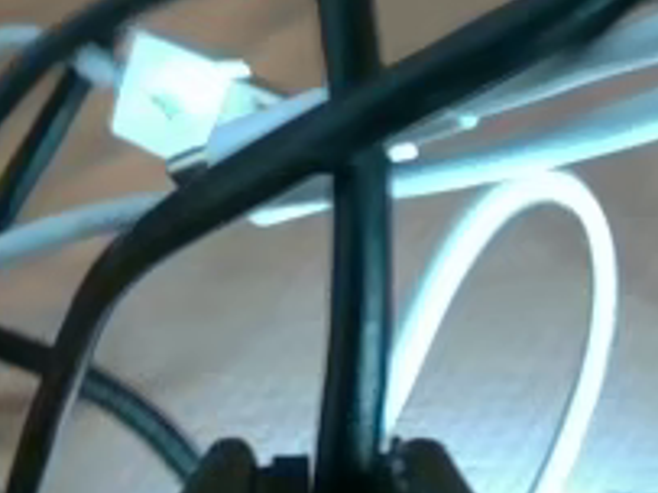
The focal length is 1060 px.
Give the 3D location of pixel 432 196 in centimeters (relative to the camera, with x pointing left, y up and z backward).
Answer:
(-2.2, 1.1, -22.6)

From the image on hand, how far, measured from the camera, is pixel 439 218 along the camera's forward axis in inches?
8.93

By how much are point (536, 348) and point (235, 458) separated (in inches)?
6.05

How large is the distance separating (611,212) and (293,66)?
0.08 metres

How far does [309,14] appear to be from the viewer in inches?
8.73

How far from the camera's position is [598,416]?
23.6cm

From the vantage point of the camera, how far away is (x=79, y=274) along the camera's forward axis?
0.698 ft

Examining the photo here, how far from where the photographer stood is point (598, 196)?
236 millimetres

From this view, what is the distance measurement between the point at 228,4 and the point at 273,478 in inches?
5.84

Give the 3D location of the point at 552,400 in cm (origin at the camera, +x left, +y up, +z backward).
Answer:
(-4.8, -3.3, -23.4)

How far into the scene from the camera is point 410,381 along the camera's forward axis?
223mm

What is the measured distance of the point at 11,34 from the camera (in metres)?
0.20

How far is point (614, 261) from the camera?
23.7 cm

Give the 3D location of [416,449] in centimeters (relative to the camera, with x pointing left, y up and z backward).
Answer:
(-0.8, -1.7, -9.3)

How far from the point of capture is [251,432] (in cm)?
21.9
